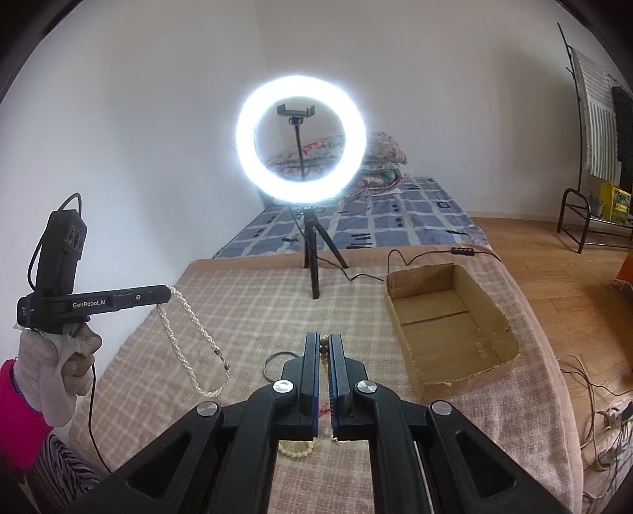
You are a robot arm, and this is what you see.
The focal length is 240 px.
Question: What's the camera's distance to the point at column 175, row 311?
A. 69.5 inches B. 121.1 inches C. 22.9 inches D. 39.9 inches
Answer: C.

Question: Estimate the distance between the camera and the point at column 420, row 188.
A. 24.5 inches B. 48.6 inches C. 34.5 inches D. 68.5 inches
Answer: B.

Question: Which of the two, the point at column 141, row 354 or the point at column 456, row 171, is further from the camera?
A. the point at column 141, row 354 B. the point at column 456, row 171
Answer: B.

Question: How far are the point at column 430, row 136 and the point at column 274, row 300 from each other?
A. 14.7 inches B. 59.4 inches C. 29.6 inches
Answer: B.

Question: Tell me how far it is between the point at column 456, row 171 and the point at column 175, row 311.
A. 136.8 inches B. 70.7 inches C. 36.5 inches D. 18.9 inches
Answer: B.

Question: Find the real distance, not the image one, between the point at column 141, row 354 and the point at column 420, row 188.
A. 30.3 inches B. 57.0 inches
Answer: B.

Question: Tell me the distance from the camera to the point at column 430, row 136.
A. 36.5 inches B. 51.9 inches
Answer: B.

